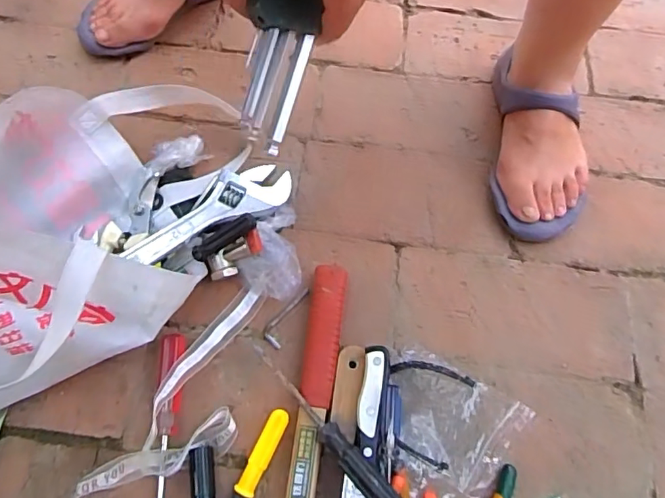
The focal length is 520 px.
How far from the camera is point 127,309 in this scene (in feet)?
1.43

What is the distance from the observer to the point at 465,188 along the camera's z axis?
596mm

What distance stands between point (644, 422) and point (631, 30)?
53.4 cm

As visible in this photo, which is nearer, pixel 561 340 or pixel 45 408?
pixel 45 408

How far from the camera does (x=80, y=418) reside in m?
0.47

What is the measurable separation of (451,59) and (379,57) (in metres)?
0.10

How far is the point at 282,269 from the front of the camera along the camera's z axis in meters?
0.51

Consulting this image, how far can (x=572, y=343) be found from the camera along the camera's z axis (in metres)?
0.54

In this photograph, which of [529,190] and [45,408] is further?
[529,190]

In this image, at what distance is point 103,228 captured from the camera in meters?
0.51

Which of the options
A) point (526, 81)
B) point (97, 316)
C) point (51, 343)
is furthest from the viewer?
point (526, 81)

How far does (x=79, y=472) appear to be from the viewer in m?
0.45

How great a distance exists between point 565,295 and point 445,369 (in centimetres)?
16.3

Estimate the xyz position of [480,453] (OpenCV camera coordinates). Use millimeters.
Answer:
(117, 162, 428)

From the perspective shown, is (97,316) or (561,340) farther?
(561,340)

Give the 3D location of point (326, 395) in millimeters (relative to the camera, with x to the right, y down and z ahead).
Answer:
(-6, 132, 478)

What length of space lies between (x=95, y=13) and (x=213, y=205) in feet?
1.05

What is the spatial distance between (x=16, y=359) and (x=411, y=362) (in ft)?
1.12

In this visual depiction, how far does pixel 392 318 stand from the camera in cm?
53.1

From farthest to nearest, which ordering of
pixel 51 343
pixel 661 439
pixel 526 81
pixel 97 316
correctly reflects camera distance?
pixel 526 81 > pixel 661 439 > pixel 97 316 > pixel 51 343

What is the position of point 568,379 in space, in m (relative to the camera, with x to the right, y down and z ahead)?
(0.227, 0.125, 0.521)

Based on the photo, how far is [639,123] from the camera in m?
0.66

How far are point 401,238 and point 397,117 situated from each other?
0.17 m
